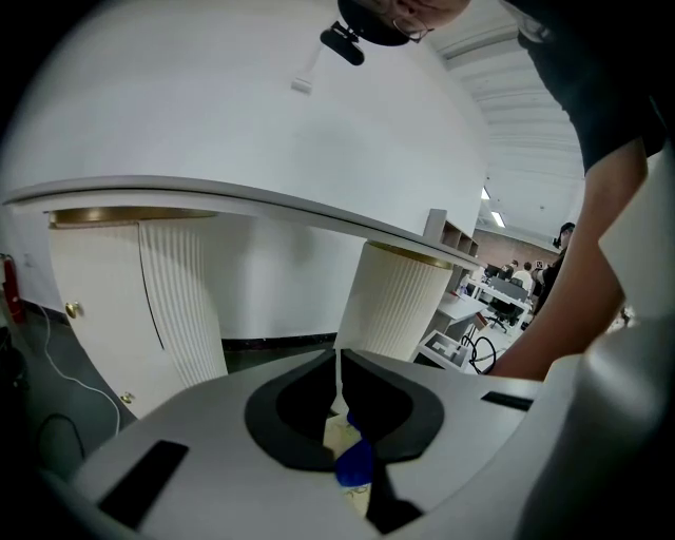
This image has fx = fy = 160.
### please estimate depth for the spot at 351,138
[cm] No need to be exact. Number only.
63

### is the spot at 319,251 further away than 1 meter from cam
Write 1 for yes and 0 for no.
0

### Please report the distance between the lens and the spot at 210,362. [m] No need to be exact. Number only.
0.33

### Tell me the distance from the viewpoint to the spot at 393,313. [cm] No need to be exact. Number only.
41

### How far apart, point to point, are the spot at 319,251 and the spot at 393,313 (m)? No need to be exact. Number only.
0.48

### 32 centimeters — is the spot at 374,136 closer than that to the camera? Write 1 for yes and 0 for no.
0

